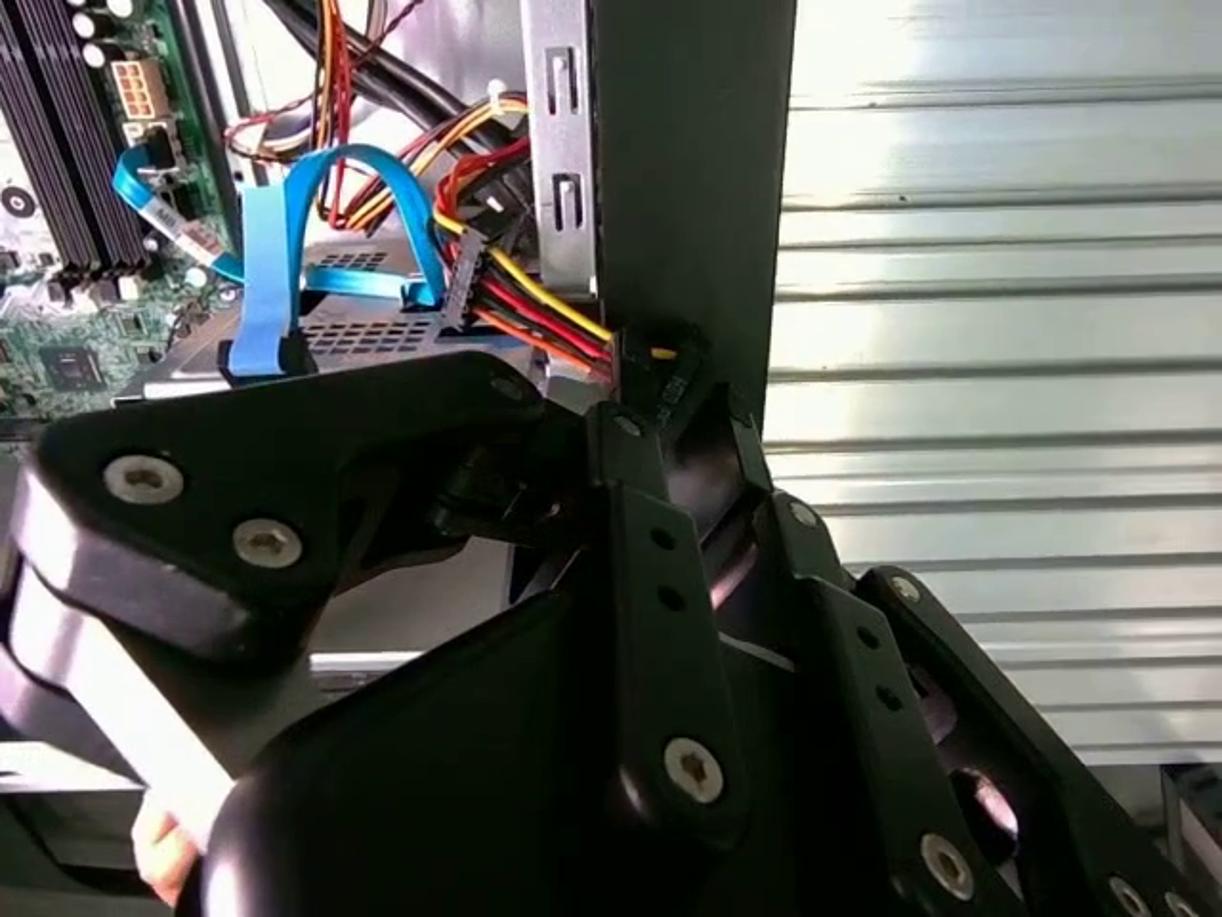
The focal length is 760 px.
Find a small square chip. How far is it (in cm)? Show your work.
Position in the image: (73, 371)
Edge pixels: (44, 368), (98, 368)
Span in pixels = 98 - 44 = 54 px
Actual span ≈ 2.3 cm
Distance from the camera = focal length * actual span / span in pixels = 760 * 2.3 / 54 = 32.4 cm
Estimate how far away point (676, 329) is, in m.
0.160
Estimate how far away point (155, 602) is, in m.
0.065
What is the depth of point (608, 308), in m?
0.159
